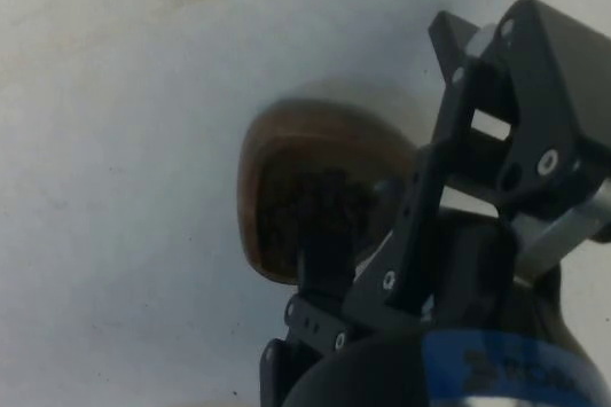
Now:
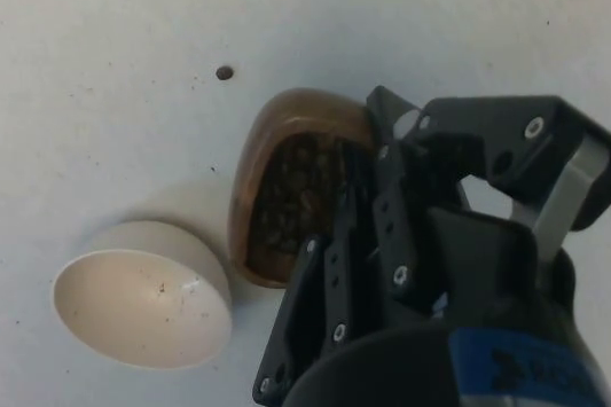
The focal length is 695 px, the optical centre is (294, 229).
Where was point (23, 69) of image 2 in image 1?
[44, 303]
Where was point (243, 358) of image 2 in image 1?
out of view
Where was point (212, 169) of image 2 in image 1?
[233, 392]
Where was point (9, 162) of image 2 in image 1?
[5, 373]
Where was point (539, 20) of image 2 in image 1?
[600, 318]
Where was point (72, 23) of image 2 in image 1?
[112, 272]
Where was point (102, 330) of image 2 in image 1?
out of view
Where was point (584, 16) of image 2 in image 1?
out of view
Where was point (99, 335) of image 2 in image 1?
out of view
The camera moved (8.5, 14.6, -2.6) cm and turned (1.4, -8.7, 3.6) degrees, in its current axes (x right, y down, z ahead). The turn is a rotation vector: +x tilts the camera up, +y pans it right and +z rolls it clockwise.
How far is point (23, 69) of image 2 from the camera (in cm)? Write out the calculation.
In image 1: (44, 303)
Lens distortion: small
With the camera's turn undone = (44, 303) rotated by (-1.4, 8.7, -3.6) degrees = (163, 329)
Shift in y = 329 - 69 = 260 px
Pixels from centre = 329 - 229 = 100 px
Depth = (focal length * move down - pixels from centre * move ahead) / shift = (695 * 14.6 - 100 * (-2.6)) / 260 = (10147 - (-260)) / 260 = 10407 / 260 = 40.0 cm
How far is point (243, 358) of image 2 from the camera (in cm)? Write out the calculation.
In image 1: out of view, so can't triangulate
Depth ~ 56.8 cm
